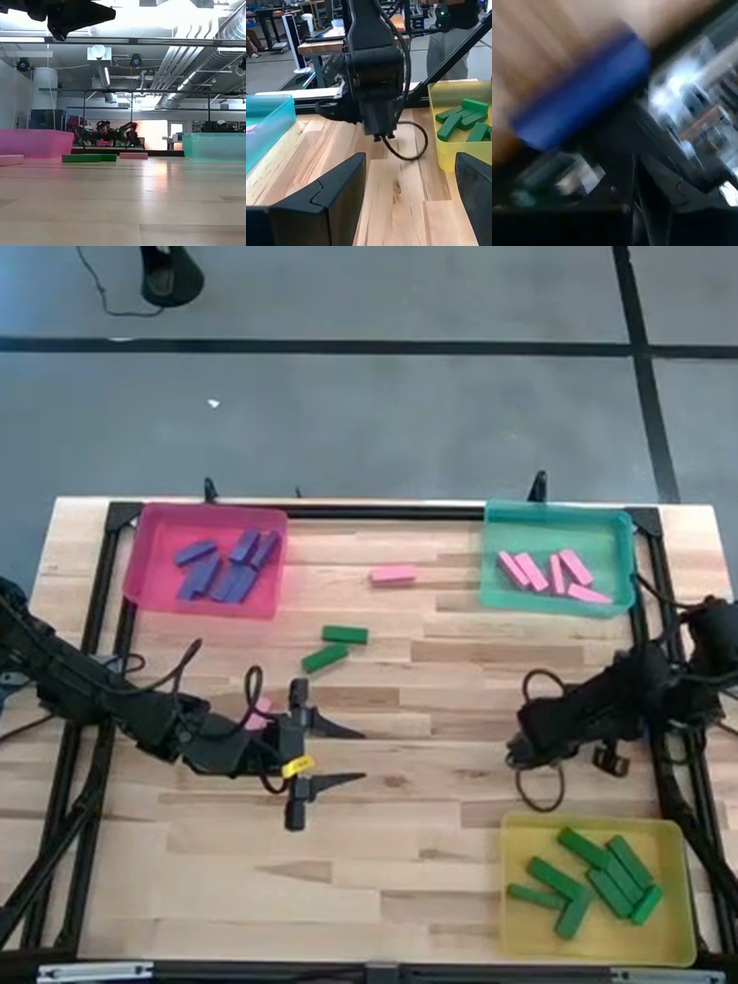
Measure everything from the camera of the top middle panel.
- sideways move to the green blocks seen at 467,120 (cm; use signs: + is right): +15
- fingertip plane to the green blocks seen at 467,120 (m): 0.37
